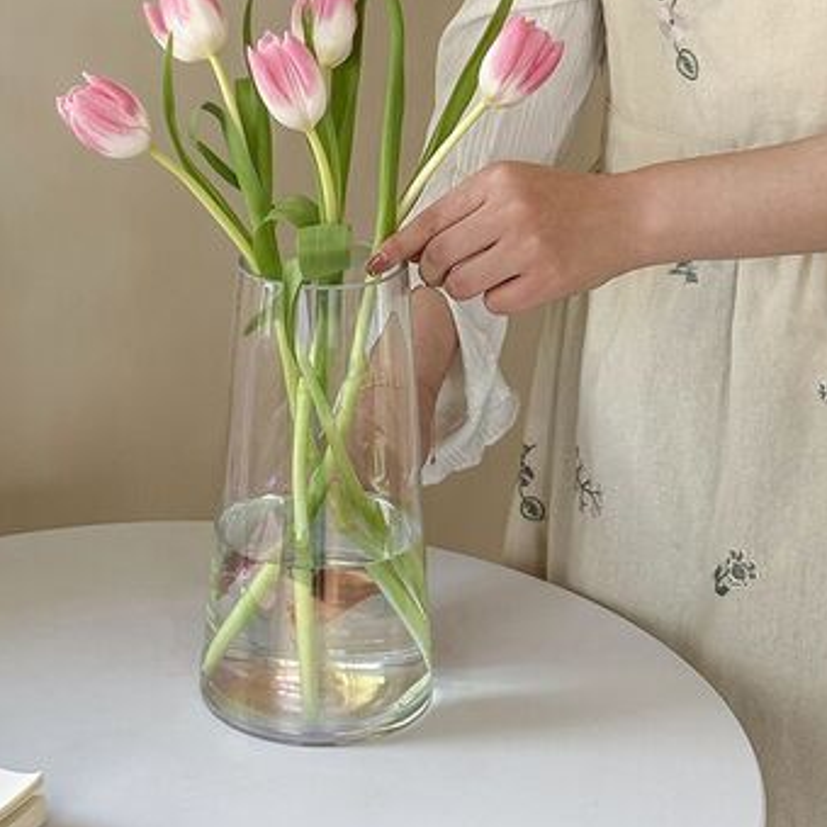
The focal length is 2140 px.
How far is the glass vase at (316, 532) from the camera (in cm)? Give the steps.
Endpoints: (316, 283), (316, 743)
Actual size ≈ 23.5 cm
Size in pixels = 743 − 283 = 460 px
Depth = focal length × actual size ÷ size in pixels = 2140 × 23.5 ÷ 460 = 109.3 cm
